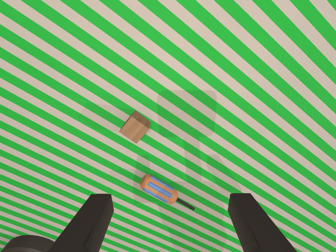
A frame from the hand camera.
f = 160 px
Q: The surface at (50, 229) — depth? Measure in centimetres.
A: about 23.9 centimetres
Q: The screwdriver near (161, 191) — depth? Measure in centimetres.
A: about 19.1 centimetres
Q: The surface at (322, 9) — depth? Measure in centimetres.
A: about 14.0 centimetres
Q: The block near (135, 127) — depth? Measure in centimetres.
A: about 15.6 centimetres
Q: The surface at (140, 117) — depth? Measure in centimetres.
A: about 16.6 centimetres
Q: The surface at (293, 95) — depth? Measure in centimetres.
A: about 16.8 centimetres
